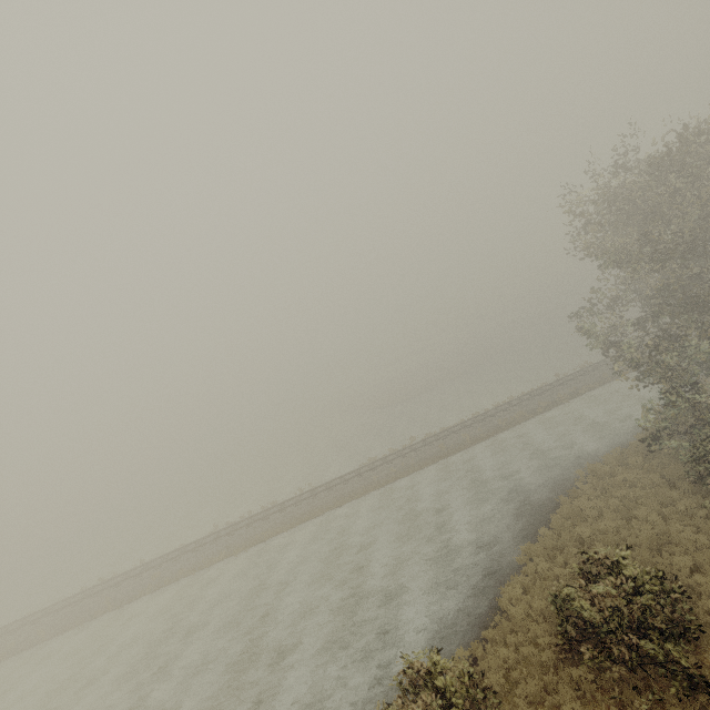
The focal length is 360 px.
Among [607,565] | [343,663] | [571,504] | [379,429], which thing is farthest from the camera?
[379,429]

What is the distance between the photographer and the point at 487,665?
10656 millimetres

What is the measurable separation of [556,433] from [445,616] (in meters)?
18.4

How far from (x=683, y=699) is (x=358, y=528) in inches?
692

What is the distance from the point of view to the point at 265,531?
27.4m

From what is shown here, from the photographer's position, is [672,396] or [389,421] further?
[389,421]

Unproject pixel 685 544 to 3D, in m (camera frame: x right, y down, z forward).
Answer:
(11.77, 6.74, 12.66)

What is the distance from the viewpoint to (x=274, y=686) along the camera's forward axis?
44.9 ft

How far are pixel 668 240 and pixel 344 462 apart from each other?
113ft

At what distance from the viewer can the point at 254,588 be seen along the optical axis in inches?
837

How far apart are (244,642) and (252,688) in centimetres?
311

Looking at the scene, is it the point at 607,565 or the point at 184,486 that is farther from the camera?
the point at 184,486

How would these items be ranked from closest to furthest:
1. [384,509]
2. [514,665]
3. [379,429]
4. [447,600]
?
[514,665] < [447,600] < [384,509] < [379,429]

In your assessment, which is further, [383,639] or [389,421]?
[389,421]

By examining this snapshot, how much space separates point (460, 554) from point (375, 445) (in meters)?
25.9

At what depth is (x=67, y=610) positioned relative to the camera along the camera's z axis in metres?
25.5

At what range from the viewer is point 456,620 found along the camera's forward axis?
13.4 m

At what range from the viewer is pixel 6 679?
21.9 metres

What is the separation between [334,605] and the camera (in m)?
17.1
